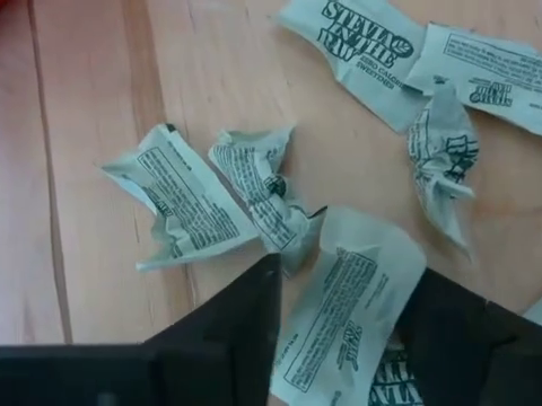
| est. distance the spot at (383, 283) to the spot at (370, 372) (cm) | 2.4 |
| estimated depth of the spot at (238, 50) (cm) | 13.0 |
| lens-to-spot at (127, 43) distance (cm) | 13.8 |
| the spot at (210, 327) depth (from camera) (cm) | 6.5 |
| depth reading for the spot at (176, 312) (cm) | 11.7 |
